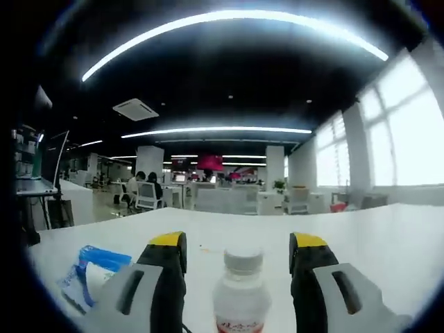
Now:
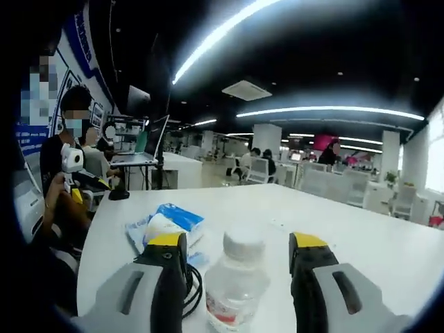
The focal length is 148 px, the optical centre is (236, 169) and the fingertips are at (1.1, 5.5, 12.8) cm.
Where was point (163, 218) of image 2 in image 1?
[98, 268]
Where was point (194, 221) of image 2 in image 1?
[124, 262]
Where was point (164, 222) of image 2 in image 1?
[101, 272]
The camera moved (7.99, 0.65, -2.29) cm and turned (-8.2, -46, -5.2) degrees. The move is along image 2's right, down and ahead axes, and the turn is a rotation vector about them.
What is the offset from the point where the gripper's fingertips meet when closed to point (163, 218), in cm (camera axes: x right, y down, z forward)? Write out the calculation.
Match in image 1: (98, 268)
Lens distortion: too large to triangulate
Depth ≈ 26.9 cm
Right of the camera ≈ -15.3 cm
Down from the camera ≈ 10.4 cm
From the fingertips = (right, down, depth) - fingertips = (-15.3, 10.4, 26.9) - (1.1, 5.5, 12.8) = (-16.4, 4.9, 14.1) cm
Between the fingers? no
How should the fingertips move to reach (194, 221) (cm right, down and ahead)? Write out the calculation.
Match in image 1: (124, 262)
Lens distortion: too large to triangulate
Depth ≈ 33.9 cm
Right of the camera ≈ -10.3 cm
Down from the camera ≈ 13.0 cm
From the fingertips = (right, down, depth) - fingertips = (-10.3, 13.0, 33.9) - (1.1, 5.5, 12.8) = (-11.4, 7.5, 21.1) cm
Between the fingers? no
